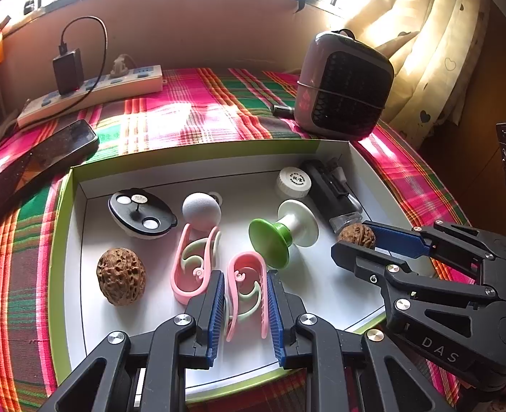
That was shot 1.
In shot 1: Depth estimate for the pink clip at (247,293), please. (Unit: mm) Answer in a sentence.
That's 115 mm.
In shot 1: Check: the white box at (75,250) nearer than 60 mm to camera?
no
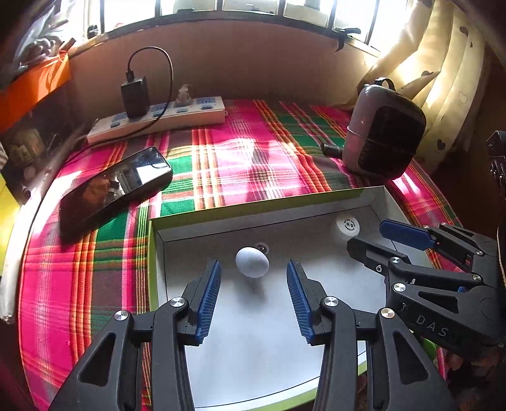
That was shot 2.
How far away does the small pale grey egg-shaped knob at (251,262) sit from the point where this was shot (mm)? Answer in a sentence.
The small pale grey egg-shaped knob at (251,262) sits about 136 mm away.
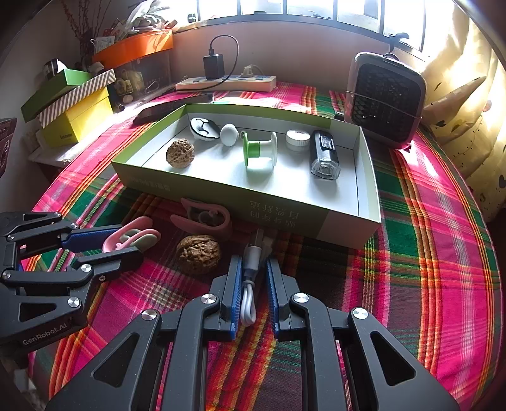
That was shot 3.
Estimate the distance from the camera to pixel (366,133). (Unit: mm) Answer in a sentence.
The camera is 232 mm from pixel (366,133).
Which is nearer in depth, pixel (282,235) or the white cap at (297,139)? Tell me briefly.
Pixel (282,235), I think.
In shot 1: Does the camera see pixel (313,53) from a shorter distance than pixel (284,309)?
no
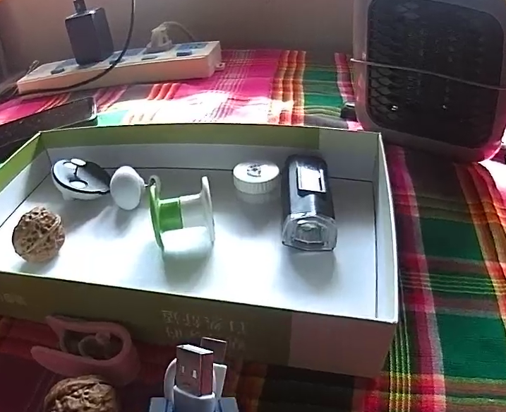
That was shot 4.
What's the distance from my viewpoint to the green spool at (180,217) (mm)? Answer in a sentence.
The depth is 218 mm.
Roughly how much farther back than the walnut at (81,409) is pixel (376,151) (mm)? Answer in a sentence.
My estimate is 129 mm.
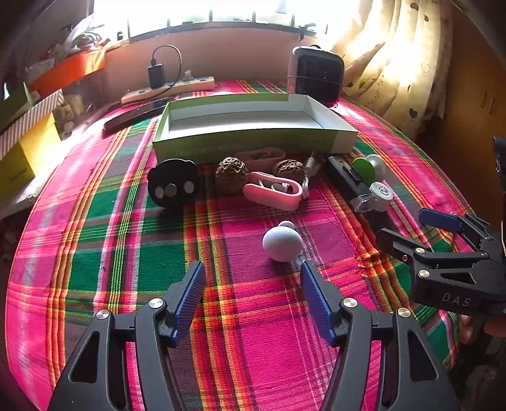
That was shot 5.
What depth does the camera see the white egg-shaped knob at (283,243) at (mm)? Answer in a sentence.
The camera is 118 mm from the white egg-shaped knob at (283,243).
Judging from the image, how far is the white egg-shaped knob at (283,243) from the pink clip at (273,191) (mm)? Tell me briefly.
49 mm or so.
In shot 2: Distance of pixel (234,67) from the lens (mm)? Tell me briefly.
Depth: 350 mm.
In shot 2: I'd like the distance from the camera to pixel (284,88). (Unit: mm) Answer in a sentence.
That's 412 mm.
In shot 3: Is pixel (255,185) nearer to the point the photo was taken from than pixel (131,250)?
no
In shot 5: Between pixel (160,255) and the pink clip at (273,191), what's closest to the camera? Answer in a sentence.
It's pixel (160,255).
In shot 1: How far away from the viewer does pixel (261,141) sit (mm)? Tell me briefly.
Looks like 166 mm.
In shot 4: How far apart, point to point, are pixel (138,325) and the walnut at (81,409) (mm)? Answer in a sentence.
They're about 44 mm apart.
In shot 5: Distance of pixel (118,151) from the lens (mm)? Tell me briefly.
Looks like 221 mm.
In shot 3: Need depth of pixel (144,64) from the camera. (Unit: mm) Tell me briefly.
388 mm.
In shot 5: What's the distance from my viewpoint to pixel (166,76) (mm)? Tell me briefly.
Around 473 mm.
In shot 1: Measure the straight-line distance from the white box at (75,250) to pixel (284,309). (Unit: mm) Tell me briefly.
Straight line: 130 mm.
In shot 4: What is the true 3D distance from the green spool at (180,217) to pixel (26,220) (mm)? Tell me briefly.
roughly 85 mm
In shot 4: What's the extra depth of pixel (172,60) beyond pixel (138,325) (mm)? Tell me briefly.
Looks like 291 mm.
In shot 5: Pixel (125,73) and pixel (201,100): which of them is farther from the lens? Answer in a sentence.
That would be pixel (125,73).
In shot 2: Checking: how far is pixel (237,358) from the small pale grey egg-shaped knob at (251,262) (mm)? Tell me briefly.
Roughly 74 mm.
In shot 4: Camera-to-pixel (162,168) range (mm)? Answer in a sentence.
That's 295 mm.
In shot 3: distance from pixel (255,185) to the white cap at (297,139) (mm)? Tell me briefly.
Roughly 71 mm.
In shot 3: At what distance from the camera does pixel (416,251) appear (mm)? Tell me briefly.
125 mm, roughly.
